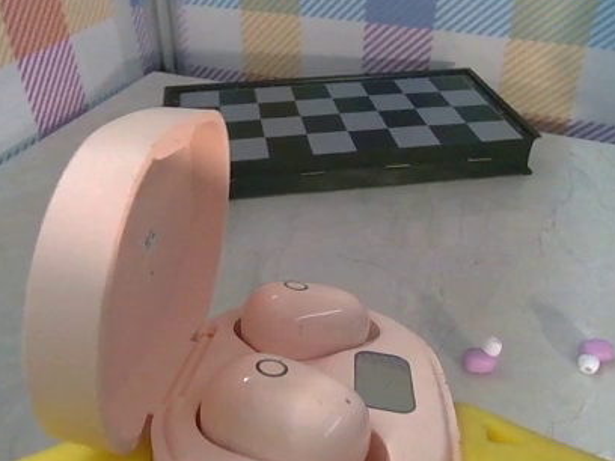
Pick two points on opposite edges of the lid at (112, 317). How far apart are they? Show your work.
True size: about 3.8 cm
Opposite edges: (83, 443), (162, 108)
Apparent size = sqrt((162 - 83)^2 + (443 - 108)^2) = 344 px
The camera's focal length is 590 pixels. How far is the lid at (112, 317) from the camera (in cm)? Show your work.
Distance from the camera = focal length * true size / apparent size = 590 * 3.8 / 344 = 6.5 cm
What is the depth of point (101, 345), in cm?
5.4
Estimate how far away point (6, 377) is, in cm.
37.7
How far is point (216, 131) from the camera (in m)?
0.088
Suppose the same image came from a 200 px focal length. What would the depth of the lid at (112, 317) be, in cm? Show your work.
Distance from the camera = focal length * true size / apparent size = 200 * 3.8 / 344 = 2.2 cm
